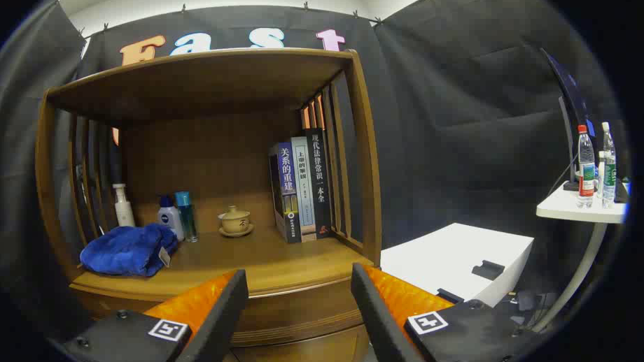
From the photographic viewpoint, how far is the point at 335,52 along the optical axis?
31.7 cm

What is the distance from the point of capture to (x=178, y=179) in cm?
56.8

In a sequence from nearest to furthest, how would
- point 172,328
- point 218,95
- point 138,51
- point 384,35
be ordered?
1. point 172,328
2. point 218,95
3. point 138,51
4. point 384,35

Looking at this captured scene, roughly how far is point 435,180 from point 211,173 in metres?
1.118

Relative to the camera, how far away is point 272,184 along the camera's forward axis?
623 mm

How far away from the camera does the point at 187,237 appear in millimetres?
510

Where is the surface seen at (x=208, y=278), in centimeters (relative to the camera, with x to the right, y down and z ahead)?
(-18.7, 19.2, 32.0)

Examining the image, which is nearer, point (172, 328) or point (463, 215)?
point (172, 328)

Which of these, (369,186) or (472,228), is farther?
(472,228)

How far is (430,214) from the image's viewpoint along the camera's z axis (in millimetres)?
1222

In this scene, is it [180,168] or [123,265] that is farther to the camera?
[180,168]

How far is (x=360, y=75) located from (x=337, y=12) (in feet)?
4.922

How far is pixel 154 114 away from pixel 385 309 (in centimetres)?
64.4

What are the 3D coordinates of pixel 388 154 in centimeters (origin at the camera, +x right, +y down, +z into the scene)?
(36.7, -16.2, 120.8)

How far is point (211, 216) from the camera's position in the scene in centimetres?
60.7

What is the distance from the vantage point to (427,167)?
121.5 centimetres

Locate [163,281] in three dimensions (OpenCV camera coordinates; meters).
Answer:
(-0.265, 0.202, 0.287)

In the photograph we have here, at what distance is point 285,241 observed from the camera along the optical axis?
0.514m

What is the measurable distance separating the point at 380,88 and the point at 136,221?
1.375 metres

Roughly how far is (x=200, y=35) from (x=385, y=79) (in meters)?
1.129

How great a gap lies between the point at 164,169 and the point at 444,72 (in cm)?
142.2

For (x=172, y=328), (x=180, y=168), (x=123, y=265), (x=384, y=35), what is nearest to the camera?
(x=172, y=328)

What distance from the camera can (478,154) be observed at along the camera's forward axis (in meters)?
0.955
